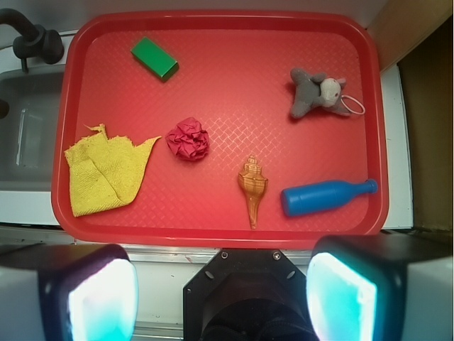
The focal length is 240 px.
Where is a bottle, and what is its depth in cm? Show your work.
Position in the image: (325, 195)
Edge pixels: (281, 204), (377, 185)
Size in the image = √((377 − 281)² + (204 − 185)²) = 98 px
Real size ≈ 11.5 cm
Depth = focal length × real size ÷ size in the image = 240 × 11.5 ÷ 98 = 28.2 cm
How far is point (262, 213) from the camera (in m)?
0.286
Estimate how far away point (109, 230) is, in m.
0.285
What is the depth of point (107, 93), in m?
0.307
